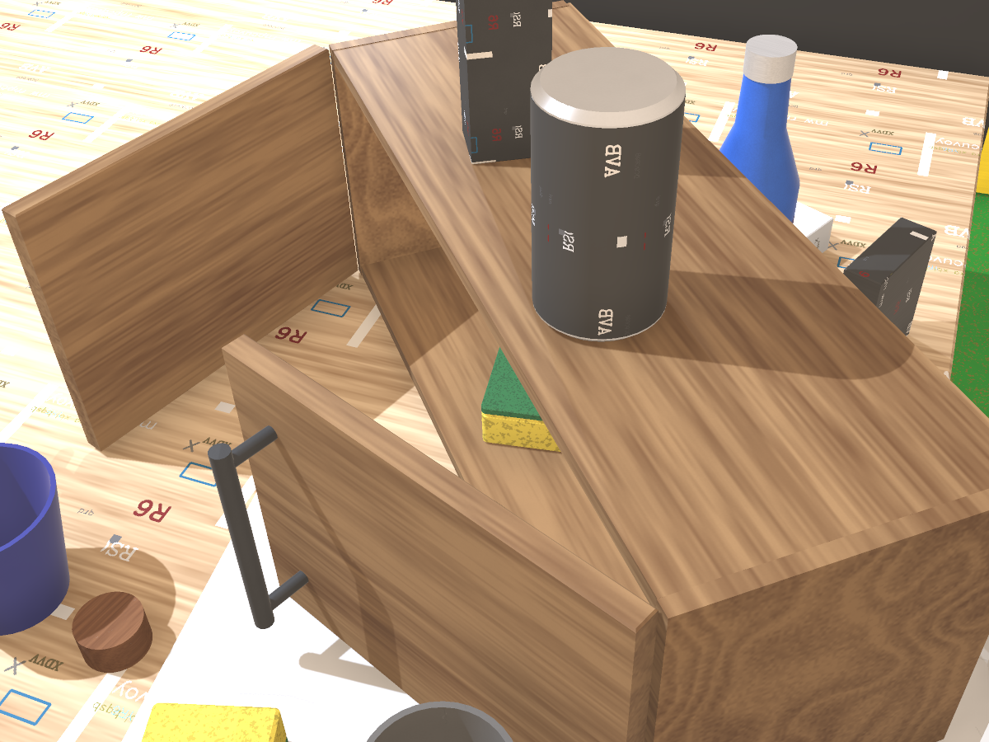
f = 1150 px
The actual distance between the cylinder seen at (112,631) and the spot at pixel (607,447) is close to 31.7 cm.
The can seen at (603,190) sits 48.9 cm from the camera.
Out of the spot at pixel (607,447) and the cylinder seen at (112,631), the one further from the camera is the cylinder seen at (112,631).
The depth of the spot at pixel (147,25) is 126.5 cm.
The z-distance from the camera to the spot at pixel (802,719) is 52.4 cm.
